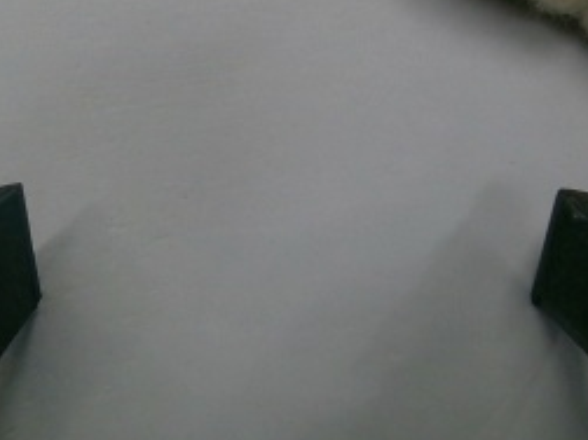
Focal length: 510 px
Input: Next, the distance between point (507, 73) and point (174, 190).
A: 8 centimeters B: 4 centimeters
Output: A
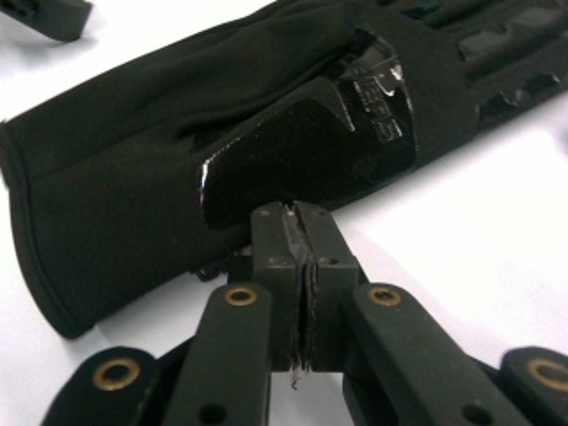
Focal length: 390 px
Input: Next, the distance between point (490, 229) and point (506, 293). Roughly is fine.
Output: 2 centimeters
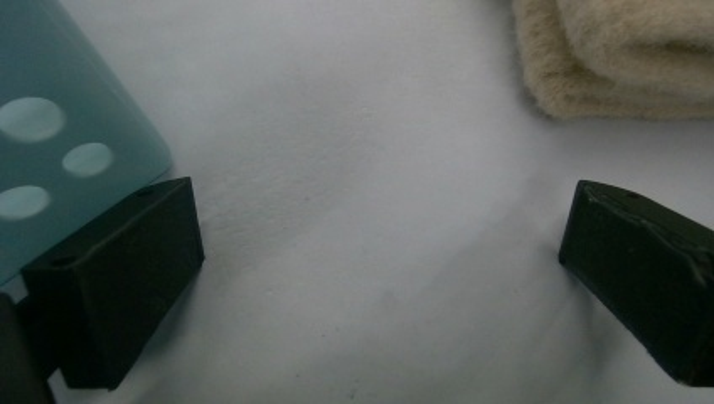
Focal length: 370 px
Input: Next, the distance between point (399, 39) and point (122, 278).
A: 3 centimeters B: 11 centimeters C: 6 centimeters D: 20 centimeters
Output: B
